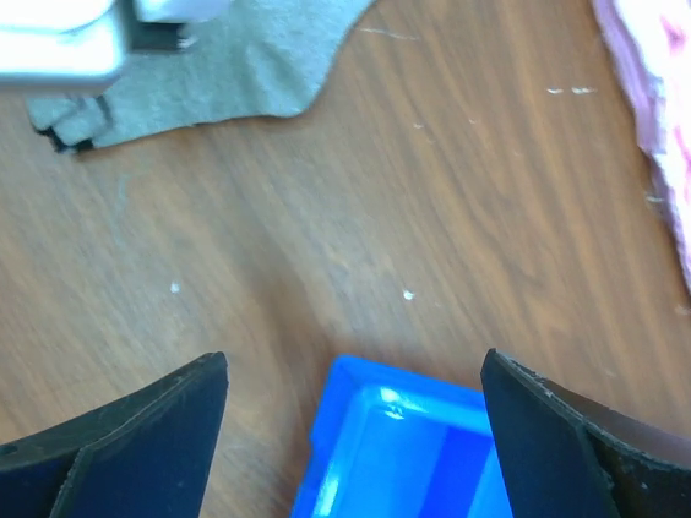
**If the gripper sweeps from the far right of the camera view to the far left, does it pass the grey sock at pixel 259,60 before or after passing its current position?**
after

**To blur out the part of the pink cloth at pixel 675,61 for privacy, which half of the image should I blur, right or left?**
right

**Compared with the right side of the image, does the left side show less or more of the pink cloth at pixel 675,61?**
less

